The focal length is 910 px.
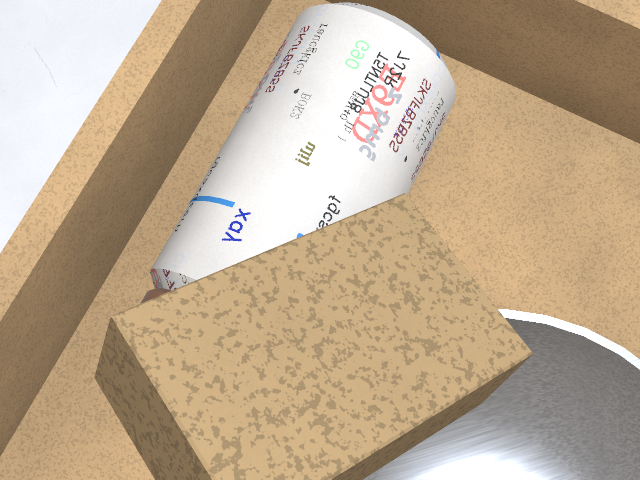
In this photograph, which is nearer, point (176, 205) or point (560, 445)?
point (560, 445)

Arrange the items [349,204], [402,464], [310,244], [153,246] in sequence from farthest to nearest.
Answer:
[153,246] > [402,464] > [349,204] > [310,244]

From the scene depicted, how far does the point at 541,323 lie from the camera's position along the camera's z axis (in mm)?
313

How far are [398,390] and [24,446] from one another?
0.167m

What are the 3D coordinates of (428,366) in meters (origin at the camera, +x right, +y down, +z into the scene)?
(0.030, 0.035, 0.253)

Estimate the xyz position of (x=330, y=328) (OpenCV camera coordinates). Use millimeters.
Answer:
(3, 24, 250)

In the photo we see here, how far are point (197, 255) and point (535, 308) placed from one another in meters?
0.143

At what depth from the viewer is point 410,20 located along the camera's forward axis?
0.384m

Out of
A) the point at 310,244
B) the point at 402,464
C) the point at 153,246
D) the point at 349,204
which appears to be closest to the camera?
the point at 310,244

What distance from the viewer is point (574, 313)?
1.190ft

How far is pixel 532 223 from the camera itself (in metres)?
0.373

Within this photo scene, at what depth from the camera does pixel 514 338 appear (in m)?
0.269

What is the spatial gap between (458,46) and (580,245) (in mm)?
97

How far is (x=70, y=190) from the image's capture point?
0.296 m

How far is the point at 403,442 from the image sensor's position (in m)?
0.253

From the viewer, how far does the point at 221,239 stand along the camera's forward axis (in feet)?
0.977

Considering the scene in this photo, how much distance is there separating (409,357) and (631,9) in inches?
6.22

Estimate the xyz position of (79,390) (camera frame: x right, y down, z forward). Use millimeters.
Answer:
(-92, 58, 348)

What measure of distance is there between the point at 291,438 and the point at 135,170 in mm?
145

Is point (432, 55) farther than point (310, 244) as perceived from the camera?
Yes

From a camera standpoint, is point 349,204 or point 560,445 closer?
point 349,204

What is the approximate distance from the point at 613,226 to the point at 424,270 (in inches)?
5.33

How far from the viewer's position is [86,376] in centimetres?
35.0
